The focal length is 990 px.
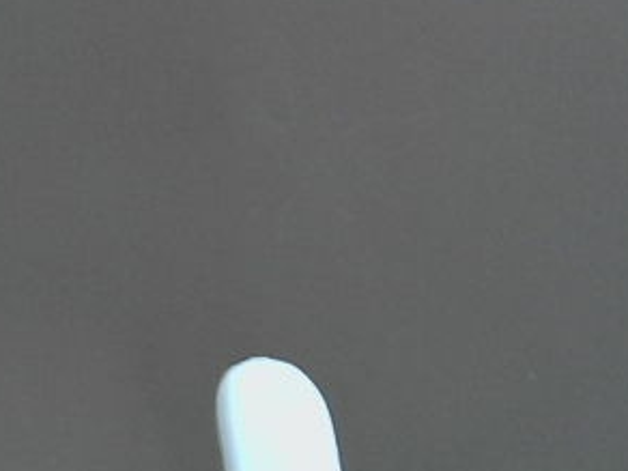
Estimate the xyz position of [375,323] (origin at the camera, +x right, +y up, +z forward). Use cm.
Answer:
(1.5, -2.2, 25.3)

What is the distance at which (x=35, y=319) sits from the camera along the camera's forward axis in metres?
0.273

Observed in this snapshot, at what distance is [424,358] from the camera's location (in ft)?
0.822

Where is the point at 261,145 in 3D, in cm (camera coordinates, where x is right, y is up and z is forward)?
(-1.4, 2.4, 26.1)

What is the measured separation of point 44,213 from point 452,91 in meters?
0.116

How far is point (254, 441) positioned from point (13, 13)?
176 millimetres

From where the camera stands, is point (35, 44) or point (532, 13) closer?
point (532, 13)

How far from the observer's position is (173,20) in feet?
0.879

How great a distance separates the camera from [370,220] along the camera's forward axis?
255 millimetres

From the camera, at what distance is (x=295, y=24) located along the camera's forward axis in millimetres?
261

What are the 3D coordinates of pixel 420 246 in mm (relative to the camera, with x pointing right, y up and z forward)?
(26, -3, 252)

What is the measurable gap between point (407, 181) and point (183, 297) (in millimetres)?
66

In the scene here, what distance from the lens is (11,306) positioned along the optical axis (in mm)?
274

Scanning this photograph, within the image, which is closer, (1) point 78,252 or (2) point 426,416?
(2) point 426,416

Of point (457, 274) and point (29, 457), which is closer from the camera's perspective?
point (457, 274)

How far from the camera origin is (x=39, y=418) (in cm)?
27.1

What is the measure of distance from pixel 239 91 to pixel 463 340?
3.40 inches

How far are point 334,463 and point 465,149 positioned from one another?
11.5cm

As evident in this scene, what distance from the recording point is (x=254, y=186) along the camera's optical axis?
0.857 ft

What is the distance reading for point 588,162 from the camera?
0.245 meters

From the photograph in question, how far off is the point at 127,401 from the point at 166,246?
0.043 meters
